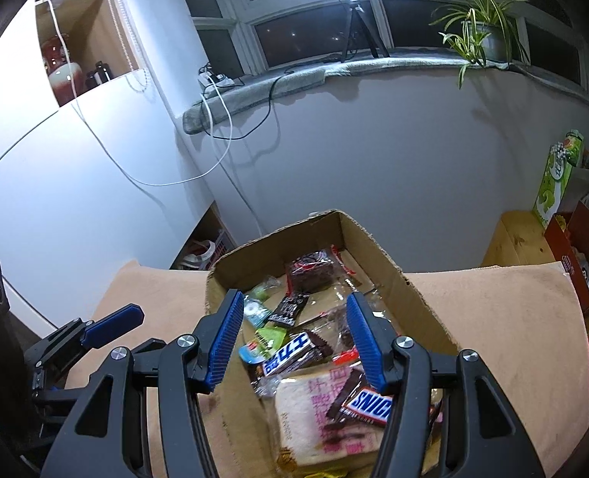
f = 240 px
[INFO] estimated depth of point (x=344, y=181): 61.8cm
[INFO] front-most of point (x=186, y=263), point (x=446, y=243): point (x=446, y=243)
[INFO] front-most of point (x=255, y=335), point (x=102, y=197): point (x=255, y=335)
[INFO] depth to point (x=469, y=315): 18.6cm
